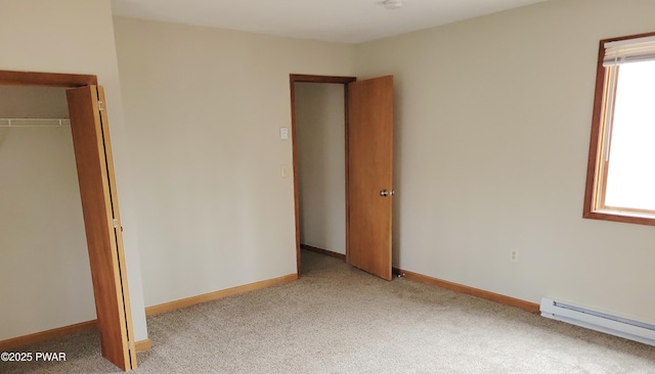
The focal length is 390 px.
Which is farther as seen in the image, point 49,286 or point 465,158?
point 465,158

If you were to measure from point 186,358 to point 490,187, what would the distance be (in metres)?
2.74

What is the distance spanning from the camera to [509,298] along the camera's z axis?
11.0 ft

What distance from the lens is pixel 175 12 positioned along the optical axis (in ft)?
9.53

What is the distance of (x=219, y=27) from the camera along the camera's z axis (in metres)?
3.35

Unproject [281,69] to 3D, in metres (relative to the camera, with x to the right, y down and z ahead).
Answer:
(-0.44, -1.13, 3.77)

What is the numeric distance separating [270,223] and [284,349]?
1435mm

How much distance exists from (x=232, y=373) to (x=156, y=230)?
1.43 meters

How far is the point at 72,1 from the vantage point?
2.28 m

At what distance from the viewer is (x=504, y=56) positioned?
125 inches

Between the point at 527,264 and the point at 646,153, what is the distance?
116 centimetres

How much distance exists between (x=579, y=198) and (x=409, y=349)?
5.53ft

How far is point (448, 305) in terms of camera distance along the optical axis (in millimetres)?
3402

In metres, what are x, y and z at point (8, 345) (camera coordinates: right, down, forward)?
(-2.32, 1.16, 2.84)

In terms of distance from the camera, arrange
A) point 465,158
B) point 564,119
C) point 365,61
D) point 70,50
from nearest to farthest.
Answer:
1. point 70,50
2. point 564,119
3. point 465,158
4. point 365,61

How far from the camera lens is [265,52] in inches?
144

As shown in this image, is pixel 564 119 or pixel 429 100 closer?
pixel 564 119

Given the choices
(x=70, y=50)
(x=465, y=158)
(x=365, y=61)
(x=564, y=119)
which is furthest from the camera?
(x=365, y=61)

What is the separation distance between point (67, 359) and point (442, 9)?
12.2 ft

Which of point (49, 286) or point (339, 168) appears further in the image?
point (339, 168)

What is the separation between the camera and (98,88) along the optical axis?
227 cm

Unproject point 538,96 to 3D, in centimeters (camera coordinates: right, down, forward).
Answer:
(163, -70, 301)

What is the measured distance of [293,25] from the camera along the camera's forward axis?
131 inches
